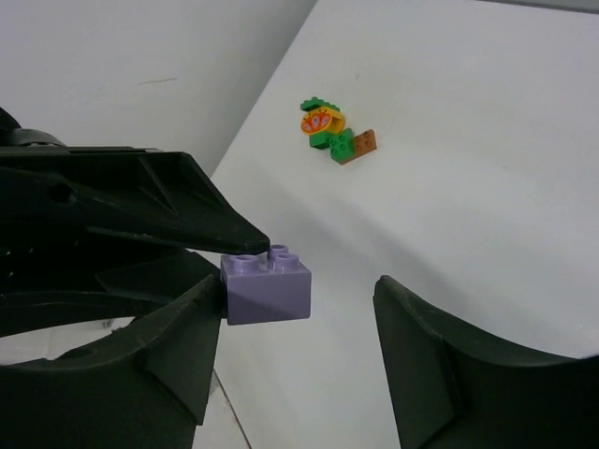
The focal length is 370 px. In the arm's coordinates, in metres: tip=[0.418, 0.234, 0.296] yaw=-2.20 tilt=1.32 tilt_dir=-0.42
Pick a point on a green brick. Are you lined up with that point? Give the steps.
Green brick: at (342, 142)
Going straight down, the gripper lands at: (299, 284)
Offset right in the picture ≈ -0.147 m (as if seen from straight overhead; perspective puts the point's pixel right of the landing spot)
Offset up in the picture ≈ 0.292 m
Picture right, in the arm's axes = (cos(yaw), sin(yaw)) = (cos(-2.20), sin(-2.20)) = (-0.589, -0.808)
Picture up, in the arm's axes = (-sin(yaw), cos(yaw)) = (0.808, -0.589)
Move = offset right · picture right + offset up · picture up = -0.147 · (-0.589, -0.808) + 0.292 · (0.808, -0.589) = (0.323, -0.053) m
Target = tip + move = (0.418, 0.234) + (0.323, -0.053) = (0.741, 0.181) m
Length of the move = √(0.323² + (-0.053)²) = 0.327 m
Lined up (within 0.02 m)? 0.327 ≥ 0.02, so no
